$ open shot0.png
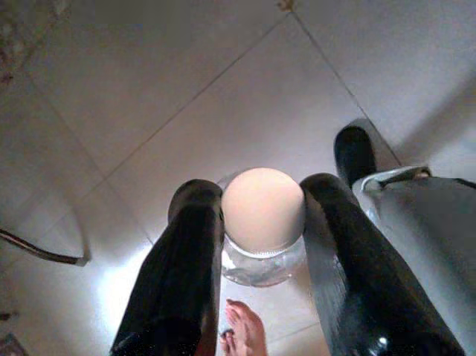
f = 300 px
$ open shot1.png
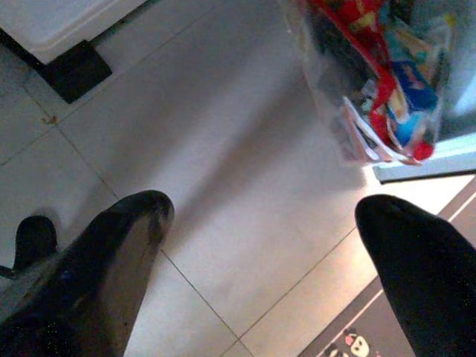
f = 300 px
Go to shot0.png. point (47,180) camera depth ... 79.0 centimetres
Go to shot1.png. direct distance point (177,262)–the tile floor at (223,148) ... 26.2 centimetres
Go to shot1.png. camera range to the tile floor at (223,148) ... 64.8 centimetres
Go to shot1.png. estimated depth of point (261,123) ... 65.6 centimetres
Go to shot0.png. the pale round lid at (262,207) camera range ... 8.7 centimetres
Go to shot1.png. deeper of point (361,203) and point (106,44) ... point (106,44)
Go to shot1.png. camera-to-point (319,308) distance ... 65.4 centimetres
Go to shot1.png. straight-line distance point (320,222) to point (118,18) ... 61.0 centimetres
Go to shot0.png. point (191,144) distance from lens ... 65.4 centimetres
